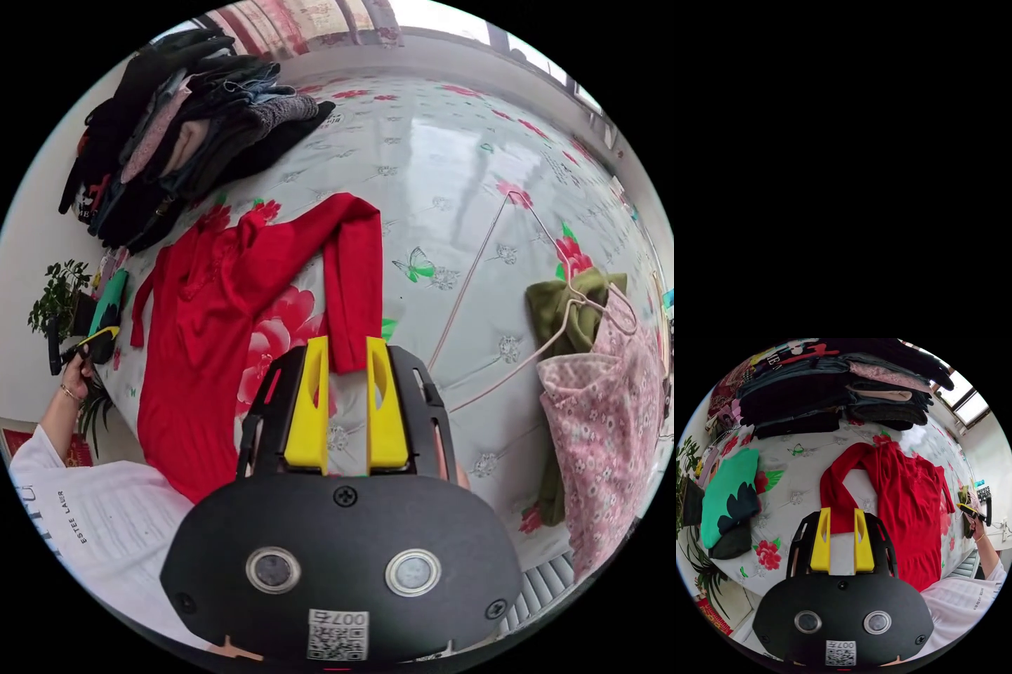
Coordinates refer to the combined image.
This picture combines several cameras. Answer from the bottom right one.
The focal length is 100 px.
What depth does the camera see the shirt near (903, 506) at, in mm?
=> 252 mm
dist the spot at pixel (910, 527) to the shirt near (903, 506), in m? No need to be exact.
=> 0.06 m
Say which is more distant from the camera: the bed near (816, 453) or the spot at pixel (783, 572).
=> the bed near (816, 453)
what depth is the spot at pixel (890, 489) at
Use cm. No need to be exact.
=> 25 cm
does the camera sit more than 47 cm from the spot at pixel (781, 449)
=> no
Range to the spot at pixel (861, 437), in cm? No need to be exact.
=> 28 cm
